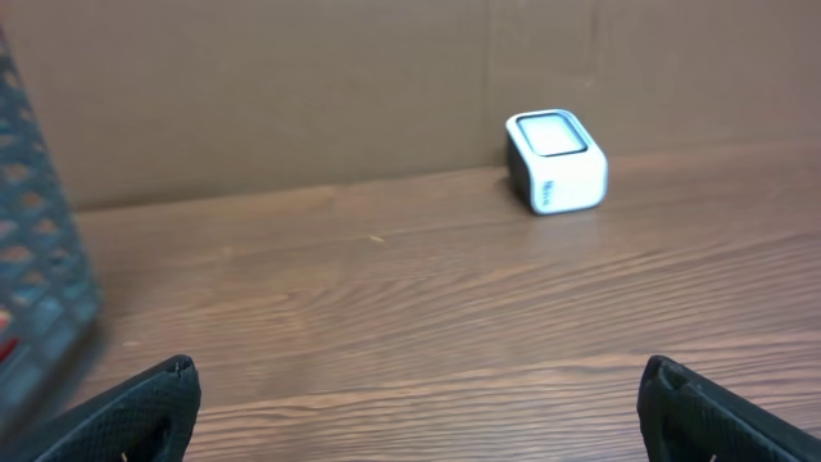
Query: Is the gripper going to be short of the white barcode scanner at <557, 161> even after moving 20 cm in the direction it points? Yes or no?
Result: yes
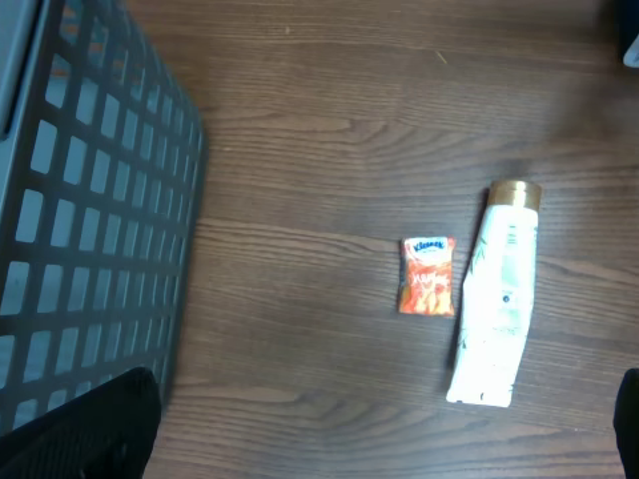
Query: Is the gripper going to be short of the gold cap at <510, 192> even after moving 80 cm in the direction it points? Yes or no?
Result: no
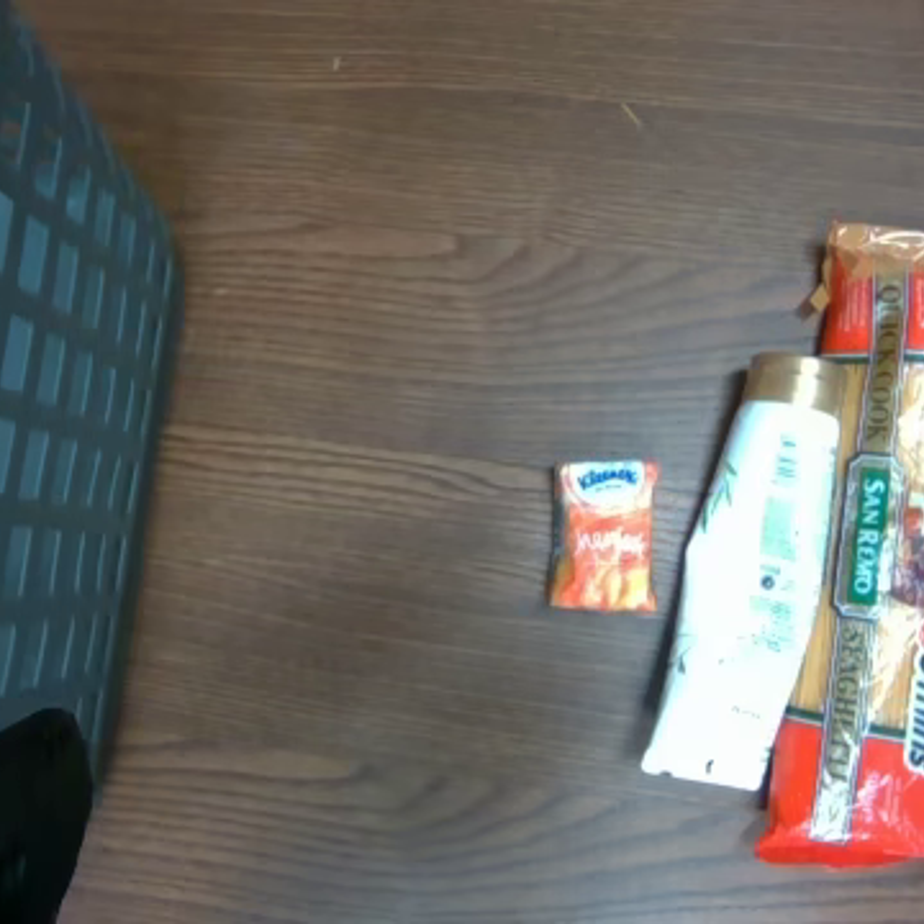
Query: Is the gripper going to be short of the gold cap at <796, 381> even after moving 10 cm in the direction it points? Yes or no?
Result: yes
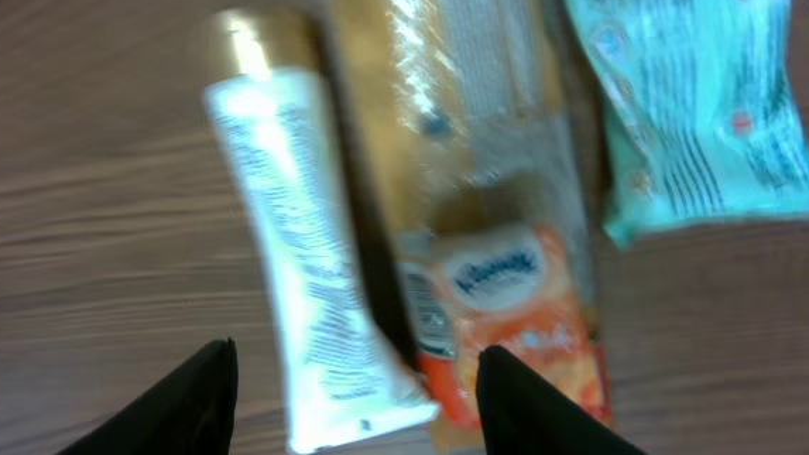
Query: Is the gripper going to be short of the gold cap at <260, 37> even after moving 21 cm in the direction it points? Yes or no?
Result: no
